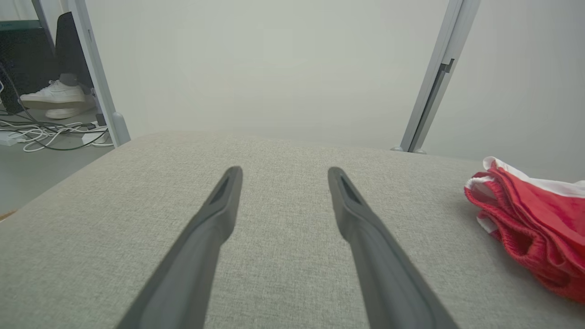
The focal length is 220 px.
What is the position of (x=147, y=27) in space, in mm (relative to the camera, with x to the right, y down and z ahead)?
(-421, -381, 640)

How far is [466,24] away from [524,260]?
1.897 ft

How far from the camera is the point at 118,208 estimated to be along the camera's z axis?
0.245m

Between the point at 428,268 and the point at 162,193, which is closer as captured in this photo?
the point at 428,268

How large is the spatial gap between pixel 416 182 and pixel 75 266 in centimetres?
38.6

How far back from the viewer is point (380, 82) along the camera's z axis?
24.32 inches

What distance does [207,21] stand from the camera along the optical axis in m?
0.607

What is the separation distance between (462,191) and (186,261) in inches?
13.77

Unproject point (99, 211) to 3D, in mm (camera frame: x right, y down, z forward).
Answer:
(-211, 60, 240)

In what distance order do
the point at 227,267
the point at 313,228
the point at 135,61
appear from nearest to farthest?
the point at 227,267 < the point at 313,228 < the point at 135,61

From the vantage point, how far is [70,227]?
0.220 m

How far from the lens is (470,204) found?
0.269 metres

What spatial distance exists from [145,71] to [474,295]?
0.911 m

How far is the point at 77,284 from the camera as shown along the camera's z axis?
0.170m

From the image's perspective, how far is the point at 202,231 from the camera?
0.225 feet

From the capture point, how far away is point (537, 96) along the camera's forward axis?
56.6 centimetres

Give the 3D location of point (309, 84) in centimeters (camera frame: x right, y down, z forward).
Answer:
(5.1, -21.1, 65.2)

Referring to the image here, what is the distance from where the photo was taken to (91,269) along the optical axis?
7.18 inches

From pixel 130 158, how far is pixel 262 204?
0.798ft

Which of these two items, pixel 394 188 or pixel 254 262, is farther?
pixel 394 188

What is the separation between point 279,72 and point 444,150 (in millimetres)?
560

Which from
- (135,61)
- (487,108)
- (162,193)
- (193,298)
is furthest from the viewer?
(135,61)

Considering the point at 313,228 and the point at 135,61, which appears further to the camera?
the point at 135,61
